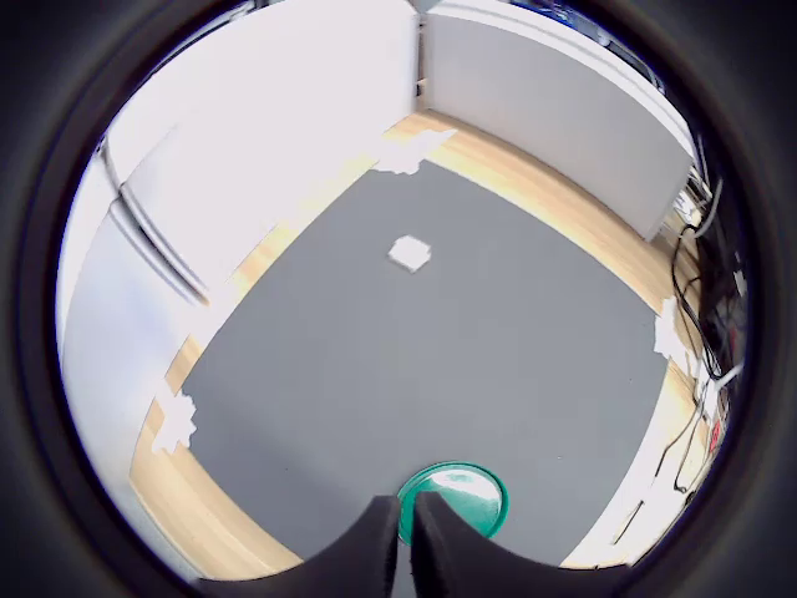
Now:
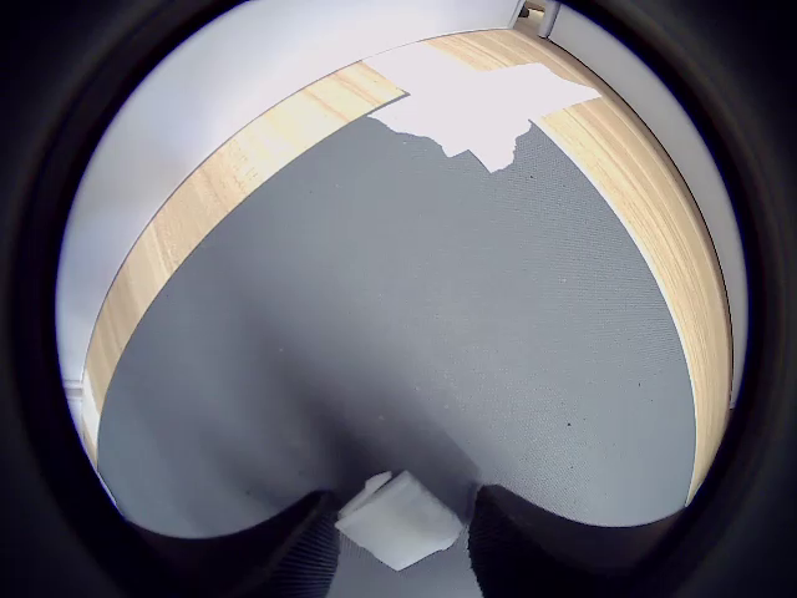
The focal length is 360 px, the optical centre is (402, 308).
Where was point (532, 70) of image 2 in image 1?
[426, 134]
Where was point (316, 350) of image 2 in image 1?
[378, 220]
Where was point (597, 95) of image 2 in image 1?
[455, 131]
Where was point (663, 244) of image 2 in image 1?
[489, 175]
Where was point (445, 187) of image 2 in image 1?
[402, 181]
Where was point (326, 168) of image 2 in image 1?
[367, 182]
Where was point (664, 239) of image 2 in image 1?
[490, 173]
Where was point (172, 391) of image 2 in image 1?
[324, 247]
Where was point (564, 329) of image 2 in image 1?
[445, 203]
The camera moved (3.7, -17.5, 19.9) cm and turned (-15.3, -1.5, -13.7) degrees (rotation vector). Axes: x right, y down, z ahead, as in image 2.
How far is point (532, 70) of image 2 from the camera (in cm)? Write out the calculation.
Match in image 1: (426, 134)
Lens distortion: too large to triangulate
Depth ≈ 10.6 cm
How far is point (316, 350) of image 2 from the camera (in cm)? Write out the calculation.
Match in image 1: (378, 220)
Lens distortion: small
Corrected for the turn = (378, 220) rotated by (15.3, 1.5, 13.7) degrees = (422, 107)
Parallax in y = 107 − 350 = -243 px
Pixels from centre = 107 − 308 = -201 px
Depth = (focal length × move down − pixels from centre × move ahead) / parallax = (360 × (-17.5) − (-201) × 19.9) / (-243) = (-6300 − (-3999.9)) / (-243) = -2300.1 / (-243) = 9.5 cm
